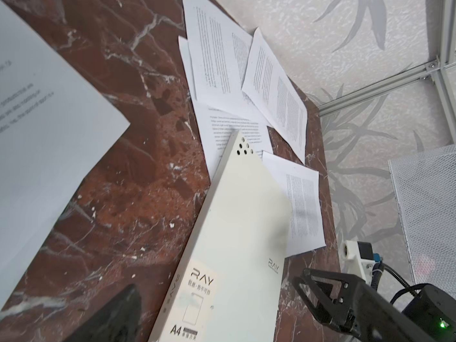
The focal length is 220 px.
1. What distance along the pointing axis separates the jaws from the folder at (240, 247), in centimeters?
Approximately 19.0 centimeters.
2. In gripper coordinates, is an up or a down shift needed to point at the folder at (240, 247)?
Down.
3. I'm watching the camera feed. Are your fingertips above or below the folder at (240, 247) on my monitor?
Below.
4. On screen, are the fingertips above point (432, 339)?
Yes.
